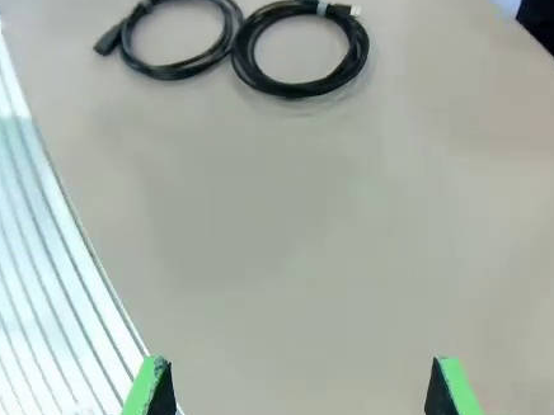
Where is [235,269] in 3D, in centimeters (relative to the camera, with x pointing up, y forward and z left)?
(-6.0, 43.6, 4.0)

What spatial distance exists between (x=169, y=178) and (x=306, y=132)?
0.501 ft

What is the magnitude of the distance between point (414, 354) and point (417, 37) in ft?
1.220

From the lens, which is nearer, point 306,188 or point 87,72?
point 306,188

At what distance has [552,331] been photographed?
390mm

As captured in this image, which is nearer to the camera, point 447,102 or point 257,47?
point 447,102

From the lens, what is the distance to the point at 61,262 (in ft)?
2.004

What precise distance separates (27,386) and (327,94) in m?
0.562

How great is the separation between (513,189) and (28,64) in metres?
0.638

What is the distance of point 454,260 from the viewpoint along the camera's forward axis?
0.423 metres

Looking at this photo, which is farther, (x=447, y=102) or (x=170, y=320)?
(x=447, y=102)

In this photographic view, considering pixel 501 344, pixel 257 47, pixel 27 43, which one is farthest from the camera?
pixel 27 43

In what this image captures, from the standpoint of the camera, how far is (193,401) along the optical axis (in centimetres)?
39.3

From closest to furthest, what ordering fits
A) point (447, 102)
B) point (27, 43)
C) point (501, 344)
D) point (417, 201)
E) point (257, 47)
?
point (501, 344) < point (417, 201) < point (447, 102) < point (257, 47) < point (27, 43)

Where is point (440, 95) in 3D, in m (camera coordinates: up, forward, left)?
(0.130, 0.489, -0.184)

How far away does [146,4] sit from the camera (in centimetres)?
54.7

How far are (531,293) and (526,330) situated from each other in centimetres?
3.8

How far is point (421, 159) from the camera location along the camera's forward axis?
463 mm

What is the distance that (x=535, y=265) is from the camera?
41.5 cm

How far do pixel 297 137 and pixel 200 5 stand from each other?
24.3 cm

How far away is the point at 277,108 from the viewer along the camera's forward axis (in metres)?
0.494

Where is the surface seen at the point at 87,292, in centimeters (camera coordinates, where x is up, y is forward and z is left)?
(-11.5, 59.2, 26.6)

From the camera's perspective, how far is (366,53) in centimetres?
49.4
